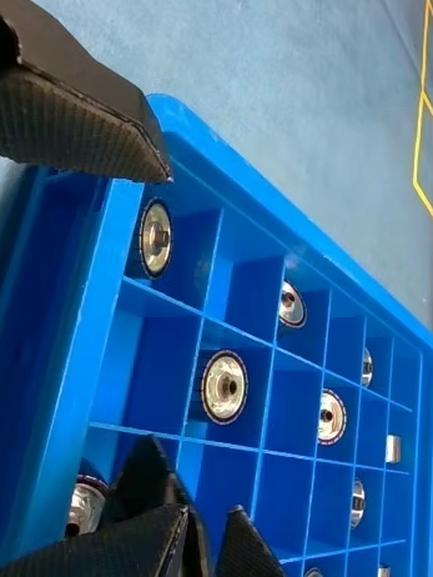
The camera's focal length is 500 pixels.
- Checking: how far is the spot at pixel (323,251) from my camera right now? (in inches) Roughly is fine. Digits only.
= 10
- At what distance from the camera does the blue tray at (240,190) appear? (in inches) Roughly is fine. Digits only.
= 8
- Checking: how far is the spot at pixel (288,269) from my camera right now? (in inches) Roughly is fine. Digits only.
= 11
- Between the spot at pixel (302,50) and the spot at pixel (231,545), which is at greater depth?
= spot at pixel (302,50)
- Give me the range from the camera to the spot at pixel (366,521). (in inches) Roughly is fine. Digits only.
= 13
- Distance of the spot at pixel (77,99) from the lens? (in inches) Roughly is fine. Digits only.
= 3
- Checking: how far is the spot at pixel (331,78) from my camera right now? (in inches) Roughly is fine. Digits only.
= 18
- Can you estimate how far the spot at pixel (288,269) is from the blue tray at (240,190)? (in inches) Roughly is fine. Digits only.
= 3
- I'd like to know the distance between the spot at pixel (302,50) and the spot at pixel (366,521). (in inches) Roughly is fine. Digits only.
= 14
